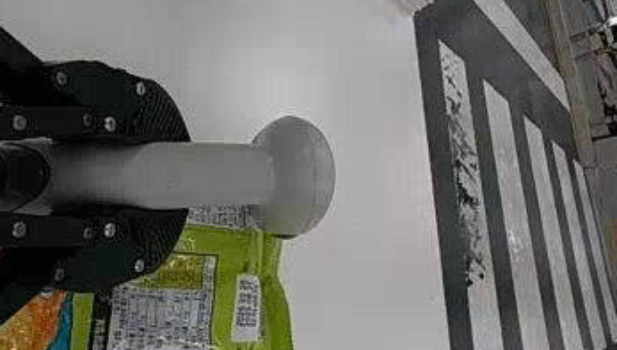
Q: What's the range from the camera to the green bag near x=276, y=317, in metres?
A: 0.27
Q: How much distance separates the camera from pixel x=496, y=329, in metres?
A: 2.34
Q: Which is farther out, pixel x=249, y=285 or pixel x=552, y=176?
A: pixel x=552, y=176
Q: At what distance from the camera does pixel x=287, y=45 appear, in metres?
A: 0.40
